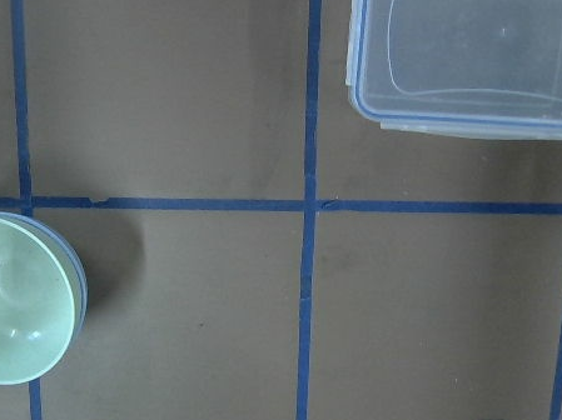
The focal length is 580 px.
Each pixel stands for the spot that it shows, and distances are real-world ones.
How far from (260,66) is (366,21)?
4.25 inches

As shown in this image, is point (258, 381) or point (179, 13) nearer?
point (179, 13)

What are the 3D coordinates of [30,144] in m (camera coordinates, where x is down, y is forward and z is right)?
(-0.056, 0.484, -0.212)

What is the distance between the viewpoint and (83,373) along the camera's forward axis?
1.699 feet

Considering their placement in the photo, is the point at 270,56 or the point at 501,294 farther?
the point at 501,294

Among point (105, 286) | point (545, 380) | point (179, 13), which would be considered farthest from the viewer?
point (545, 380)

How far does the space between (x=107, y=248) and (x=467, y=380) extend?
0.348 meters

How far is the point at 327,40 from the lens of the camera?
48.4cm

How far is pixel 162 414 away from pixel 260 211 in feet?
0.692

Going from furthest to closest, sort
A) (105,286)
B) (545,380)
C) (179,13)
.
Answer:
(545,380) → (105,286) → (179,13)

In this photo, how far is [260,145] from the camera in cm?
49.5

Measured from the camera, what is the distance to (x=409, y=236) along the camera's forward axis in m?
0.514

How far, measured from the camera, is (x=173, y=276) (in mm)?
509

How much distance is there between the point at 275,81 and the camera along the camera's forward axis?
19.18 inches

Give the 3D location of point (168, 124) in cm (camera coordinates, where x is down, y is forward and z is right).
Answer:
(-7.2, 48.8, -9.5)

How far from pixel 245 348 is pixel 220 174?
6.26 inches

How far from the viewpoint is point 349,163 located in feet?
1.645

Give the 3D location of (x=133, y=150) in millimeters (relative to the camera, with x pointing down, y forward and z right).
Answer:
(-51, 490, -125)

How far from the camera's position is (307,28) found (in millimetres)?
482

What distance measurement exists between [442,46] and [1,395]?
1.566 feet

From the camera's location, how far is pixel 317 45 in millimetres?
484

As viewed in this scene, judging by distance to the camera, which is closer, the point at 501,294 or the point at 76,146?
the point at 76,146
